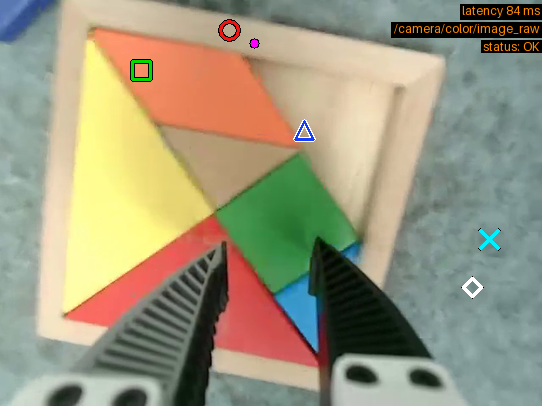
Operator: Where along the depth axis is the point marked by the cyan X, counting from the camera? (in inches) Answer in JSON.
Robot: {"result_in": 4.9}
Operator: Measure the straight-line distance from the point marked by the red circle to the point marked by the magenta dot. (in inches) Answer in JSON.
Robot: {"result_in": 0.3}
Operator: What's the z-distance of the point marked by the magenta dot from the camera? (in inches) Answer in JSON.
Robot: {"result_in": 4.4}
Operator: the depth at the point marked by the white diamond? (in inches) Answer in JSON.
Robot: {"result_in": 5.1}
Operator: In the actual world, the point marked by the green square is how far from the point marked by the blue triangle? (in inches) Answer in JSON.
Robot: {"result_in": 2.1}
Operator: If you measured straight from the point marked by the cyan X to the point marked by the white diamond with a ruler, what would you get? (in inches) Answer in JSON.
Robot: {"result_in": 0.7}
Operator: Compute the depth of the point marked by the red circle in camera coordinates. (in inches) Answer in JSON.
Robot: {"result_in": 4.4}
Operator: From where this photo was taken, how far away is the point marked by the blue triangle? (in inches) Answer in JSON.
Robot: {"result_in": 4.7}
